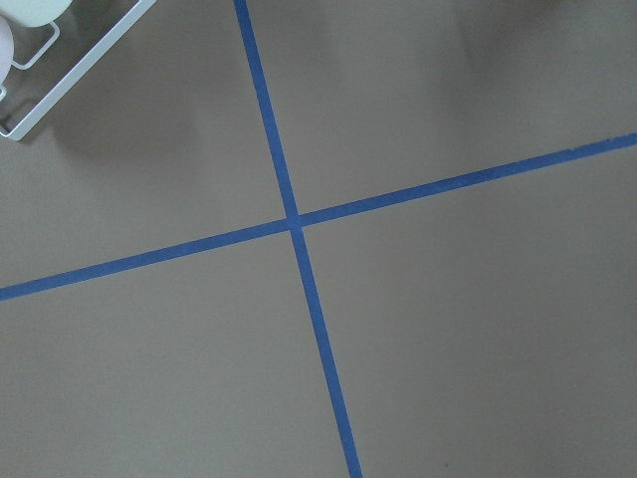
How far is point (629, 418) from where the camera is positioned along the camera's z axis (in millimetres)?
372

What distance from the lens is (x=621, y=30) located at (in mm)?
378

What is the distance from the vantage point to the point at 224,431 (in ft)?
1.231

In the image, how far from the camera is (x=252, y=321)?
14.83 inches

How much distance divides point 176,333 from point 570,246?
0.328 metres

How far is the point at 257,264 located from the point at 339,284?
69 millimetres

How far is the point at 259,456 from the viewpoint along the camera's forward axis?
374 mm

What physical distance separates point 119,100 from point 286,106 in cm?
13.7

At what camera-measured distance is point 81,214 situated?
1.245ft

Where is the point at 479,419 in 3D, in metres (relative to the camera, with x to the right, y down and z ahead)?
(0.129, 0.144, 0.373)

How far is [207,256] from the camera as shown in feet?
1.240

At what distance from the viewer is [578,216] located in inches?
14.79

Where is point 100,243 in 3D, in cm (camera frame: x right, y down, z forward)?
(-17.9, 0.1, 37.9)

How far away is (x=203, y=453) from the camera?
37.5 centimetres

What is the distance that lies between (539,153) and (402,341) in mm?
189

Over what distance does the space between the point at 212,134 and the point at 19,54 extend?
0.171 metres

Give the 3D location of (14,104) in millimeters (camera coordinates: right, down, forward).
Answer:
(-250, -113, 379)

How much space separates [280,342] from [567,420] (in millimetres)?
241
